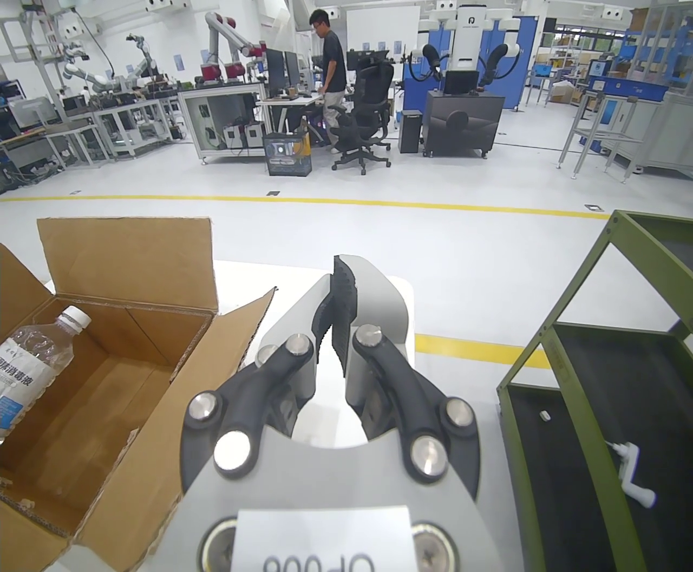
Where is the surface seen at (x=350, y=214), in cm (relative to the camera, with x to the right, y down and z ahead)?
(11.2, -52.0, 208.9)

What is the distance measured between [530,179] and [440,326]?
2.296m

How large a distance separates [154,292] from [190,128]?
3727mm

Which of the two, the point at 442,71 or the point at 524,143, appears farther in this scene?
the point at 524,143

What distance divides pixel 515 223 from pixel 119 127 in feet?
17.637

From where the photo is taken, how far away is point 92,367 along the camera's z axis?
45.2cm

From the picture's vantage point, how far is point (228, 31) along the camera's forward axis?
2.769 m

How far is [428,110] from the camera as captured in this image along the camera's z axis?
9.735 feet

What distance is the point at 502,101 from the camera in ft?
8.578

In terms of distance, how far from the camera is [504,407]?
82.0 centimetres

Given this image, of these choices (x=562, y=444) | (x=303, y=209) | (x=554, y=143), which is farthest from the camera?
(x=554, y=143)

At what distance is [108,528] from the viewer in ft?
0.539

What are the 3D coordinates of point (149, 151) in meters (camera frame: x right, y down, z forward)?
(-3.049, -2.094, 4.104)

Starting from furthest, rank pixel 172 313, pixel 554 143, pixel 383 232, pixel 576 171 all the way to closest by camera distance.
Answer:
pixel 554 143 > pixel 576 171 > pixel 383 232 > pixel 172 313

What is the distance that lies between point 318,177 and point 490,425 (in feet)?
8.323

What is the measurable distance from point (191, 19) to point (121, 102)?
7.432ft

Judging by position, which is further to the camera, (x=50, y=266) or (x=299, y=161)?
(x=299, y=161)

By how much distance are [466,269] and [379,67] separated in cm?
207.3

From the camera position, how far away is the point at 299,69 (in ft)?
10.292

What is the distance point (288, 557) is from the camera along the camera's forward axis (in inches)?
1.68

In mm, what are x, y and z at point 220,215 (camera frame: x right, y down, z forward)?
(-994, -547, 2220)

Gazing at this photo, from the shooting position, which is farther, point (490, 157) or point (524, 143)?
point (524, 143)

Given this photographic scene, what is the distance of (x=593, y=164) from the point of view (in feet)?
9.132
